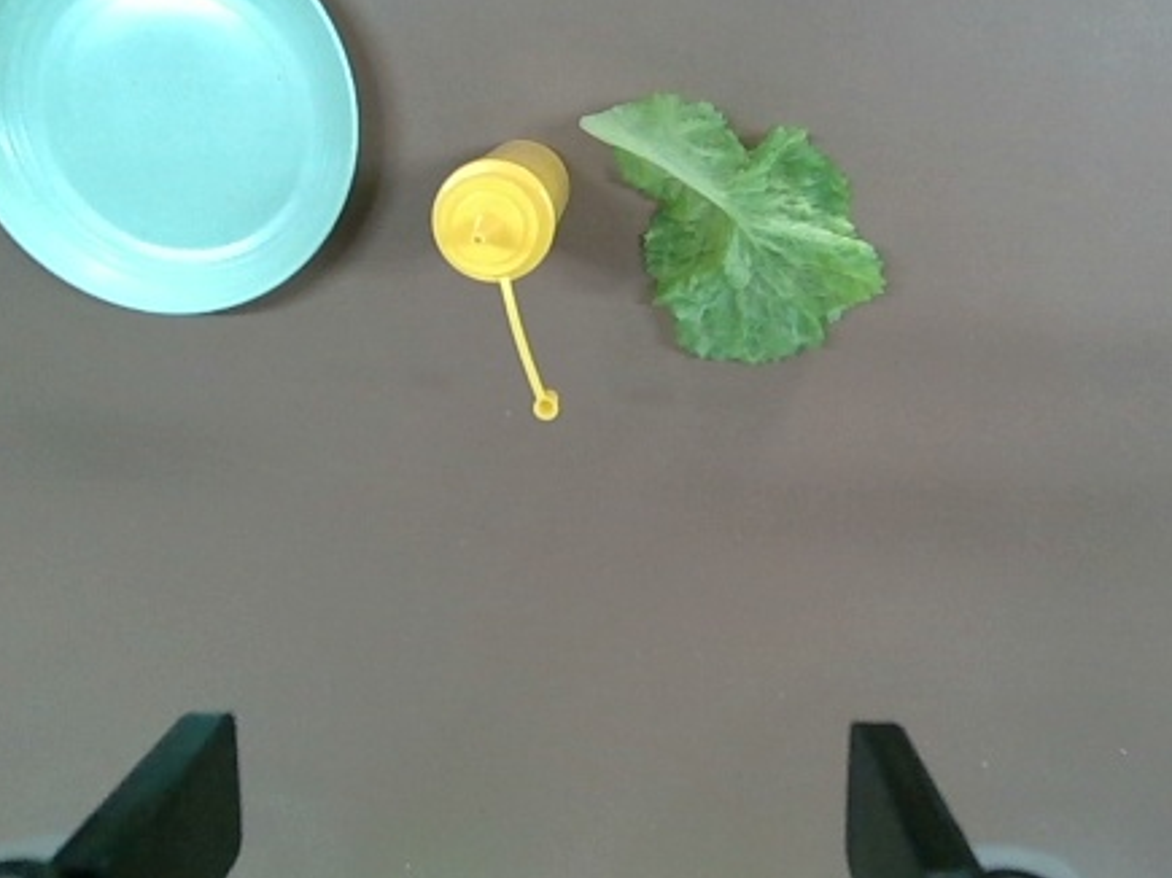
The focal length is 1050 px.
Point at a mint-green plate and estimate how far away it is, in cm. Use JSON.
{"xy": [149, 76], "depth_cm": 52.0}
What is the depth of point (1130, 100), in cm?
52.3
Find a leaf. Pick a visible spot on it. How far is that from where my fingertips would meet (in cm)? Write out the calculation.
Where the fingertips would meet: at (552, 745), depth ≈ 16.4 cm
Leaf: at (755, 251), depth ≈ 52.9 cm
Ahead = object depth − fingertip depth = 52.9 − 16.4 = 36.5 cm
Right of the fingertips ≈ 7.9 cm
Down from the fingertips ≈ -11.7 cm
Total distance = √(ahead² + right² + down²) = √(36.5² + 7.9² + (-11.7)²) = 39.1 cm
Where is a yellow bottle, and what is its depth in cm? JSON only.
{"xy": [502, 200], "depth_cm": 39.0}
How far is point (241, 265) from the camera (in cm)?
53.8
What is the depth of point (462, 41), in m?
0.519
